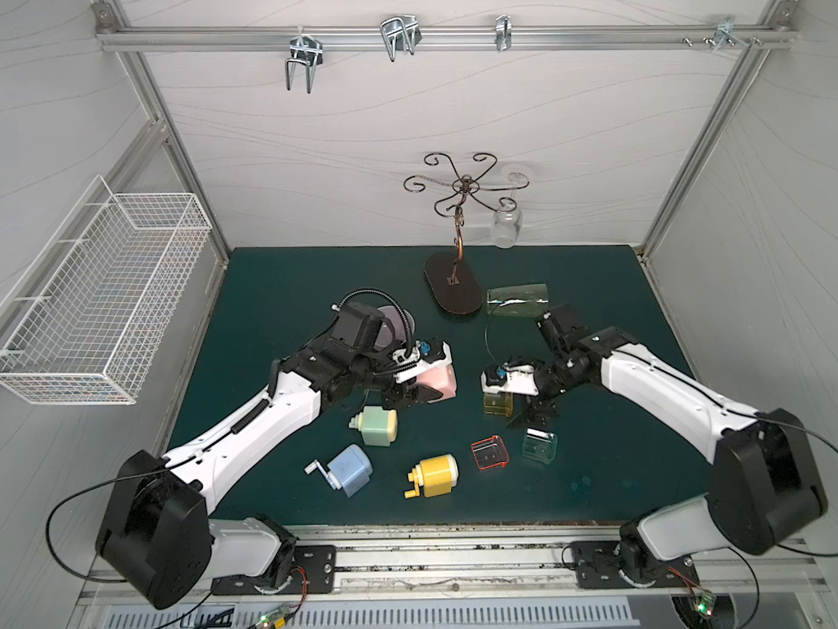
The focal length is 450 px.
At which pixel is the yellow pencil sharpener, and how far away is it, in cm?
(433, 476), 77.4 cm
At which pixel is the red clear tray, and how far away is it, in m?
(491, 452), 0.879 m
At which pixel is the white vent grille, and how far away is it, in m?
(318, 617), 0.712 m
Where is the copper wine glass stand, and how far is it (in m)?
(453, 277), 1.142 m
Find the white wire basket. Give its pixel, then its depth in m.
(92, 316), 0.699 m
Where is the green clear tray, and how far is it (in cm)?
(537, 443), 91.7 cm
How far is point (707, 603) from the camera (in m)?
0.730
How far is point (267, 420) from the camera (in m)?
0.508
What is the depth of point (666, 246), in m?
1.219
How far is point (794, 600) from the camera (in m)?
0.734
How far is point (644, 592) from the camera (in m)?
0.730
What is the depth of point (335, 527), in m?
0.808
